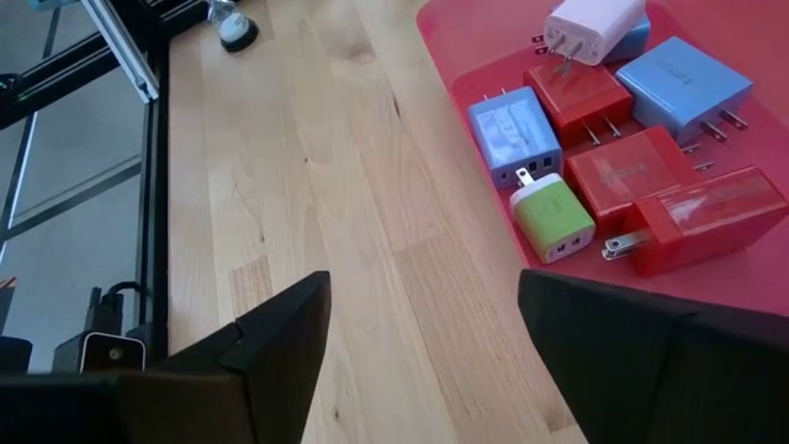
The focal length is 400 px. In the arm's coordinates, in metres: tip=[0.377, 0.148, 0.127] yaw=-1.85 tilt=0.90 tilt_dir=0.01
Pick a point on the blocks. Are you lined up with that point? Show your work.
Blocks: at (580, 136)
Where the gripper would land, going straight down: (496, 364)
Error right in the picture ≈ 0.070 m
Error up in the picture ≈ 0.133 m
Picture right, in the arm's axes = (cos(yaw), sin(yaw)) = (cos(-1.85), sin(-1.85)) = (-0.276, -0.961)
Picture up, in the arm's axes = (-sin(yaw), cos(yaw)) = (0.961, -0.276)
Move = error right × picture right + error up × picture up = 0.070 × (-0.276, -0.961) + 0.133 × (0.961, -0.276) = (0.108, -0.104) m
Goal = tip + move = (0.377, 0.148) + (0.108, -0.104) = (0.485, 0.044) m
Length of the move = √(0.108² + (-0.104)²) = 0.150 m
Lined up (within 0.02 m)? 0.150 ≥ 0.02, so no
